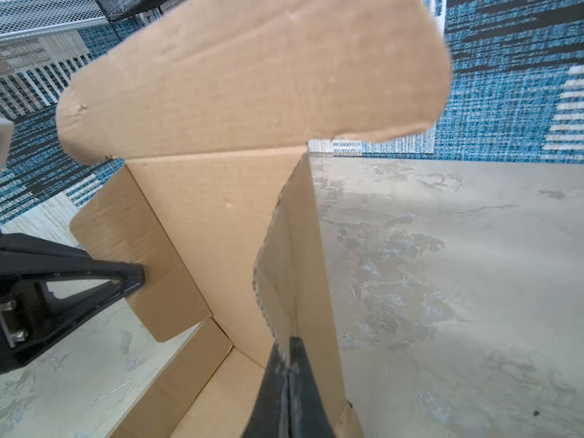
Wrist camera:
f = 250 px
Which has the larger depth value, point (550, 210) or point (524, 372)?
Point (550, 210)

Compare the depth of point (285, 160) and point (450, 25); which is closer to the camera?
Point (285, 160)

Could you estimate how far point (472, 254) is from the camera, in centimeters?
Roughly 27.5 centimetres

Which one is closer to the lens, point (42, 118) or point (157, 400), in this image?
Point (157, 400)

